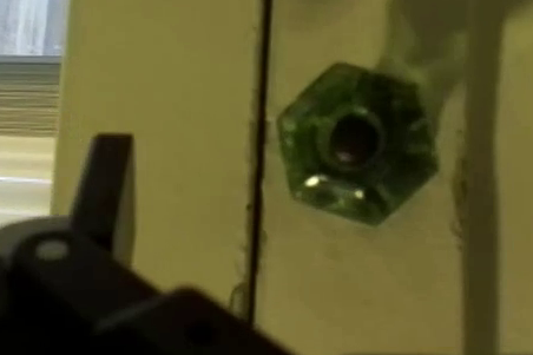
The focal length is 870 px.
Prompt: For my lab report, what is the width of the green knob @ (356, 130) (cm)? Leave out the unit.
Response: 3

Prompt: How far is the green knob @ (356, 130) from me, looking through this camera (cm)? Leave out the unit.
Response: 15

